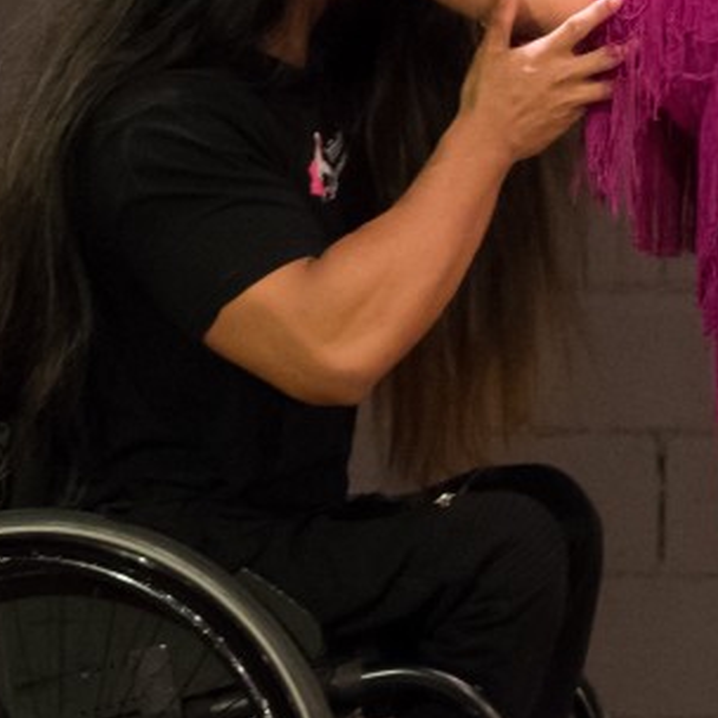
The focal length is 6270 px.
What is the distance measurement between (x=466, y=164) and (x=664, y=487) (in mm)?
4099

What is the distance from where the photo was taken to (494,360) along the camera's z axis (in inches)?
196

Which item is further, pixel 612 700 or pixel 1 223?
pixel 612 700

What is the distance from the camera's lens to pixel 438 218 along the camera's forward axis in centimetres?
444

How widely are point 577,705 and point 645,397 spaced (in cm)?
349

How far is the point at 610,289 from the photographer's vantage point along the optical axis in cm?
852

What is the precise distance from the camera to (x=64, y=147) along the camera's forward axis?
4532 mm

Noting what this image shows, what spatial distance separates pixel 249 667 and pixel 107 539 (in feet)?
0.43

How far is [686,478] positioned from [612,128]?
13.2ft

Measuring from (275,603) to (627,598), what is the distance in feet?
13.5

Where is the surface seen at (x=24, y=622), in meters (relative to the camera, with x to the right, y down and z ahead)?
(-0.24, 0.19, 4.43)

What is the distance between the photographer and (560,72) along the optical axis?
14.6ft

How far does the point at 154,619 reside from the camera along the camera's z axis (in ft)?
14.5

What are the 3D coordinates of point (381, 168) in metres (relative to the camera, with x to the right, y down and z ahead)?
(0.02, -0.15, 4.85)

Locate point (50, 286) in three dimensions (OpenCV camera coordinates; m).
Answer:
(-0.22, -0.05, 4.56)

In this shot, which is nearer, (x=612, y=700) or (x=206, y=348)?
(x=206, y=348)

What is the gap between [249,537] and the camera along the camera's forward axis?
4.50m

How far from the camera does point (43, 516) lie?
432 cm

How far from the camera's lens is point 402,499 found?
472cm

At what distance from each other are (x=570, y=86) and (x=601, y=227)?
4.05m

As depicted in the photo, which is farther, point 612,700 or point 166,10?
point 612,700
